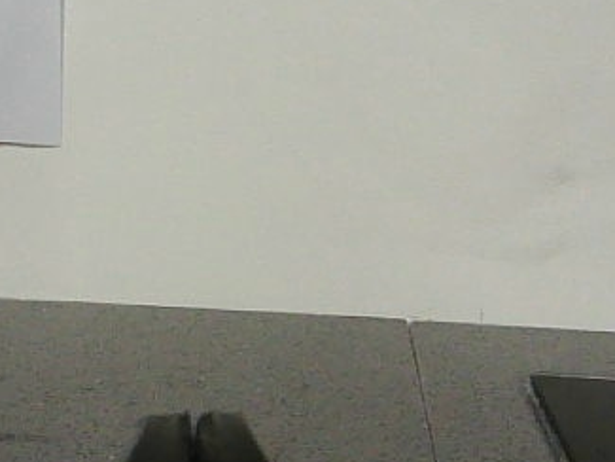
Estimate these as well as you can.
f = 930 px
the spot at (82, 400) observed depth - 49.8 cm
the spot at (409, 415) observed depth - 50.3 cm
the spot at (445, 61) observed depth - 61.9 cm
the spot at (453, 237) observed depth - 64.5 cm
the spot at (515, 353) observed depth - 60.4 cm
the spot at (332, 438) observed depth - 47.0 cm
